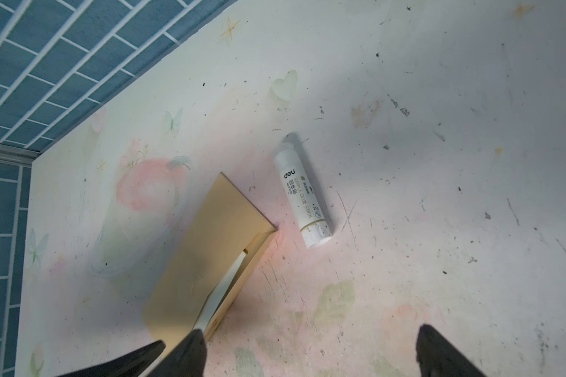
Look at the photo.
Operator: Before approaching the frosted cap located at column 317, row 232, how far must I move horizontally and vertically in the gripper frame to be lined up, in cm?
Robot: right: 1.1 cm, down: 3.2 cm
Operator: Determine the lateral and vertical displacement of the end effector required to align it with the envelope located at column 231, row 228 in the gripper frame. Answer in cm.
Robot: left: 8.7 cm, down: 6.9 cm
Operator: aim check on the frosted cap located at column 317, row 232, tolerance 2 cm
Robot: no
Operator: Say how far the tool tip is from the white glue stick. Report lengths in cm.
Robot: 12.9 cm
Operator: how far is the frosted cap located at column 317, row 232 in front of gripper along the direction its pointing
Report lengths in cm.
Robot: 11.6 cm
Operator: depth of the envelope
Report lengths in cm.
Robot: 28.7 cm
